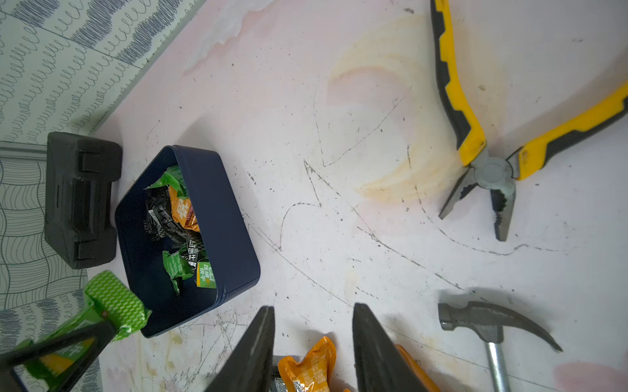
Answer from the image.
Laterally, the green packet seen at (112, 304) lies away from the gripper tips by 20 cm left.
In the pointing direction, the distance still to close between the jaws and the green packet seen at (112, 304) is 8 cm.
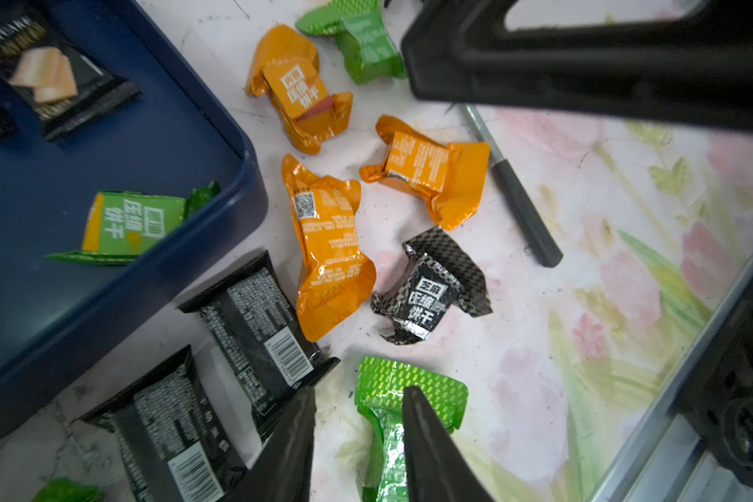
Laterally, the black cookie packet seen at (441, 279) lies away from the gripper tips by 5 cm right.
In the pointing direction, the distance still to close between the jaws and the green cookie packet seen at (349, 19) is 19 cm.
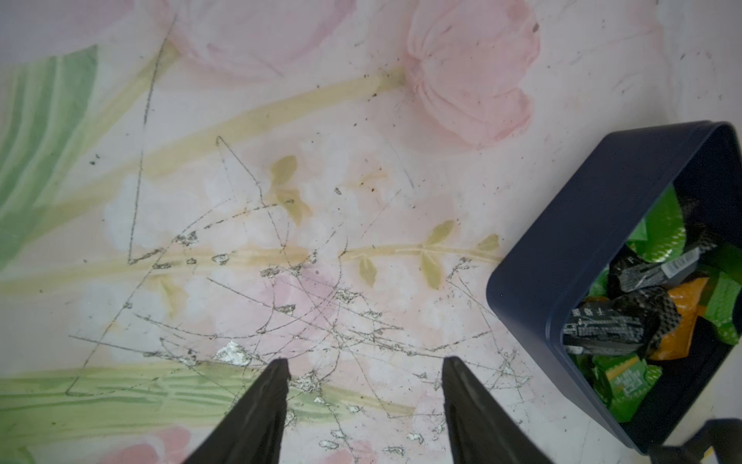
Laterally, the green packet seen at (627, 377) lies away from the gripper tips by 21 cm right.
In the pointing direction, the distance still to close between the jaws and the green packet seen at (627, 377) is 8 cm.
